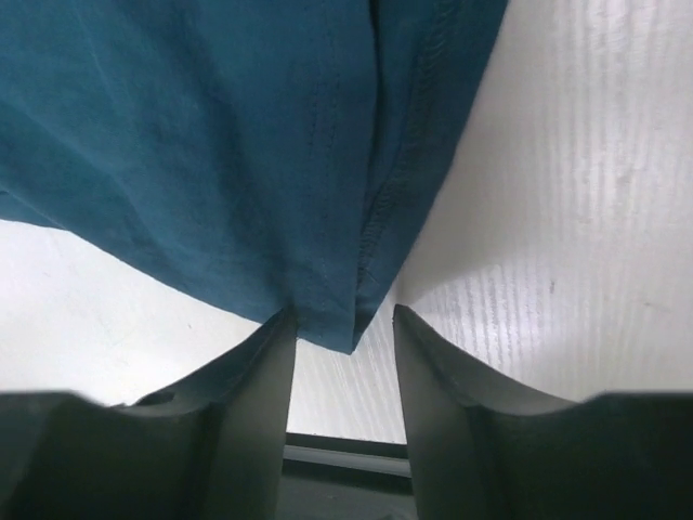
- How distant is the cloth at (253, 151) from the gripper fingertips?
a) 1.7 inches
b) 2.4 inches
c) 5.1 inches
d) 3.5 inches
- b)
